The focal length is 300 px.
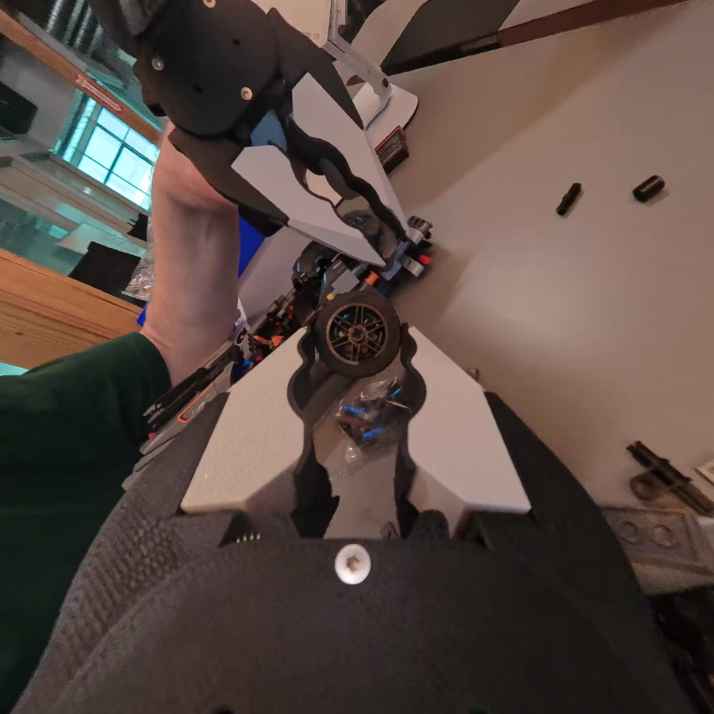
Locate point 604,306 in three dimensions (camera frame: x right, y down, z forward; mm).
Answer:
(110, -22, 133)

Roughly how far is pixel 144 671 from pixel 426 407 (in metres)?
0.072

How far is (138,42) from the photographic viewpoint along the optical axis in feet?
0.478

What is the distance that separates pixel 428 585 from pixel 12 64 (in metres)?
6.727

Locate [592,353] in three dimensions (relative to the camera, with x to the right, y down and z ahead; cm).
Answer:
(10.2, -0.2, 13.0)

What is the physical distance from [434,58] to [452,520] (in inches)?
19.38

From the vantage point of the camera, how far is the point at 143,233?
6.599ft

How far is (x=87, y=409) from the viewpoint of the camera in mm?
329

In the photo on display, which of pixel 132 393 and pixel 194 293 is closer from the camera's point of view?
pixel 194 293

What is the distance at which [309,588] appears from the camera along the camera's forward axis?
0.047 m

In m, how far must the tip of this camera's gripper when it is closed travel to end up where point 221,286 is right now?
0.248

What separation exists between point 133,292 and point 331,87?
0.641 meters

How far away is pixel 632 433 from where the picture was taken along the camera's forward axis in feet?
0.366

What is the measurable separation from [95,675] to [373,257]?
0.618 feet

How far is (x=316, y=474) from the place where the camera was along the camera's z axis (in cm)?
21.4

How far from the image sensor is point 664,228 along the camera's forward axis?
0.424 ft

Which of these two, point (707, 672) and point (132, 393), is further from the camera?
point (132, 393)

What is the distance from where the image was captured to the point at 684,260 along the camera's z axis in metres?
0.120

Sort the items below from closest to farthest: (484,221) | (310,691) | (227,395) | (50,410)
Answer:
(310,691)
(227,395)
(484,221)
(50,410)

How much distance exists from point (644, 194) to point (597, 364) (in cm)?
8.1

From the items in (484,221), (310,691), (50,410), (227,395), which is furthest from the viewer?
(50,410)

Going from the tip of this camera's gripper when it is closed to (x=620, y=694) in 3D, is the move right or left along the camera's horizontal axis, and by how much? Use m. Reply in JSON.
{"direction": "right", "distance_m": 0.033}

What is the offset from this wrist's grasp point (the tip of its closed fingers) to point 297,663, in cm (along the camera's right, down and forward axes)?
(-0.8, 5.5, -11.3)

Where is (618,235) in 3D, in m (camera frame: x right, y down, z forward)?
(0.123, -0.057, 0.140)

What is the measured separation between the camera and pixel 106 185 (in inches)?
184.56

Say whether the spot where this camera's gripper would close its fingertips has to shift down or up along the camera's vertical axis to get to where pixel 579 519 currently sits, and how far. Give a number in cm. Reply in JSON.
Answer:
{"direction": "down", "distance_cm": 4.7}

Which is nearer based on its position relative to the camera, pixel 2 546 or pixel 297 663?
pixel 297 663
